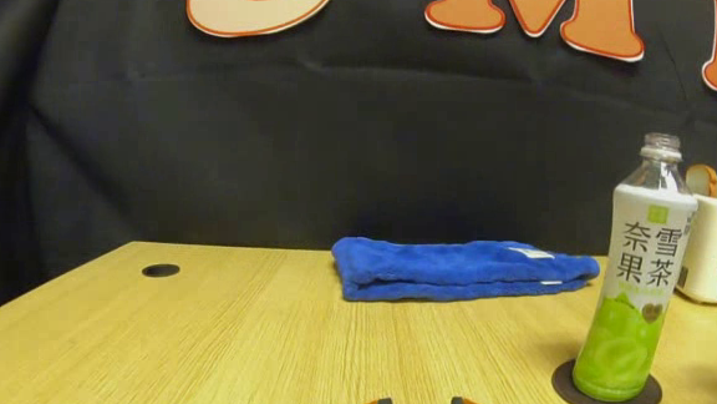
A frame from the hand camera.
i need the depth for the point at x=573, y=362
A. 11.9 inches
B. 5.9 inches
A. 11.9 inches
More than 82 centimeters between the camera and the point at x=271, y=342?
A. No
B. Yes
A. No
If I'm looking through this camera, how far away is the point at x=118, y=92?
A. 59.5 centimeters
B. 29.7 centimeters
A. 59.5 centimeters
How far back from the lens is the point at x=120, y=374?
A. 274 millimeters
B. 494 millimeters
A. 274 millimeters
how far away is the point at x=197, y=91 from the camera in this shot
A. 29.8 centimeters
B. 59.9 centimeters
B. 59.9 centimeters
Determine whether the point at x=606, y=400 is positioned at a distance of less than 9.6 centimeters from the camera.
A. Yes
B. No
B. No
